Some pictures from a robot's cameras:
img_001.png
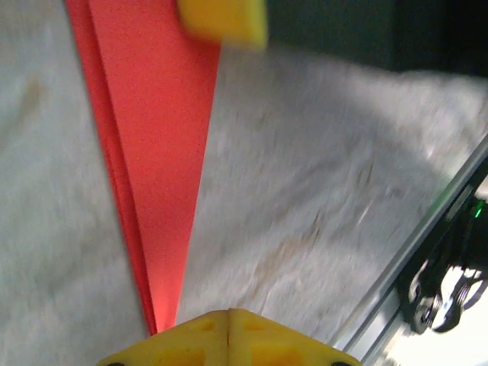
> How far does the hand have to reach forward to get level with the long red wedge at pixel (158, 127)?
1.9 inches.
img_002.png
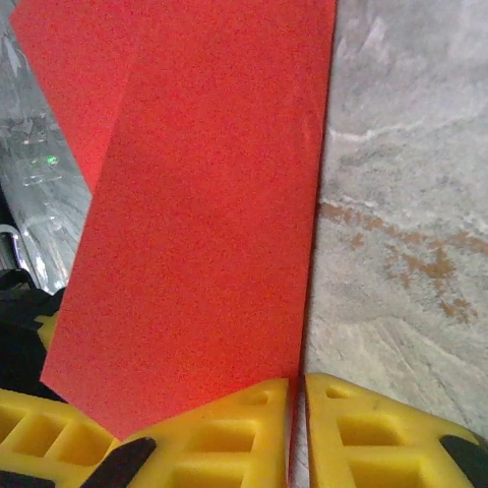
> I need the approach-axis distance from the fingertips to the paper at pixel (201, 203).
0.2 inches.
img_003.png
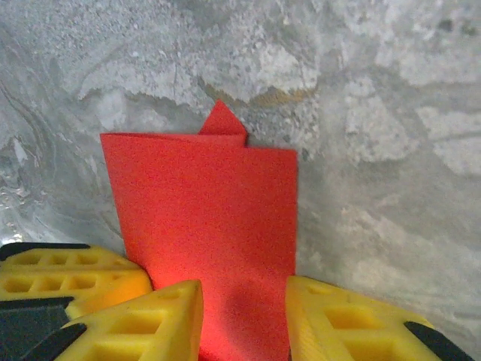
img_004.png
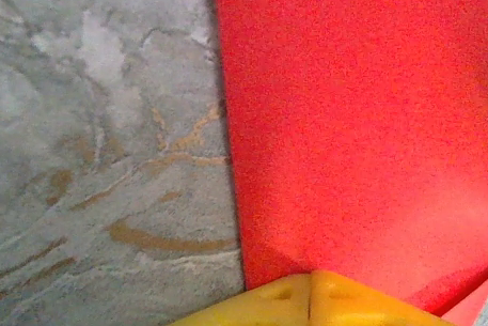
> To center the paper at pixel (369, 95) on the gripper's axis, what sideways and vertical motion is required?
0.5 inches to the right / 1.7 inches up.
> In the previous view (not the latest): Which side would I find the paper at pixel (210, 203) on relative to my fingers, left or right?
Left.
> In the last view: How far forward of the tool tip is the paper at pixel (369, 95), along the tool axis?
0.6 inches.
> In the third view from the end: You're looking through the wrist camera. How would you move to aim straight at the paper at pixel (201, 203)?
0.8 inches to the left / 1.8 inches up.
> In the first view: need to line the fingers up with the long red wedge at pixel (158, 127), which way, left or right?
Left.
